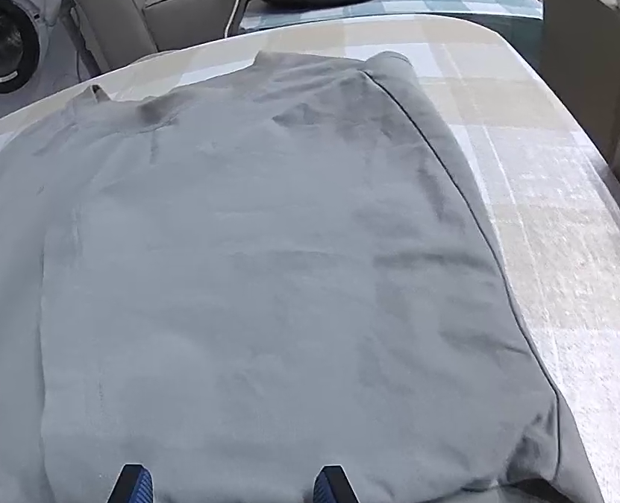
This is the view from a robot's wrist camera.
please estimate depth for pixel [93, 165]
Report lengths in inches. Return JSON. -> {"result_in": 12.2}
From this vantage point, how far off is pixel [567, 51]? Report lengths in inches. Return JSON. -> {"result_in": 22.6}
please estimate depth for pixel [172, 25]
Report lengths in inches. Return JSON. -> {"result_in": 58.2}
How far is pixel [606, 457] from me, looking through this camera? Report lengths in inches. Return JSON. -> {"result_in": 5.3}
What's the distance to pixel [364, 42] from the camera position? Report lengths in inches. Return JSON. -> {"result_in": 16.3}
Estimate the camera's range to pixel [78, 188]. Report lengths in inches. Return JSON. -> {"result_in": 11.5}
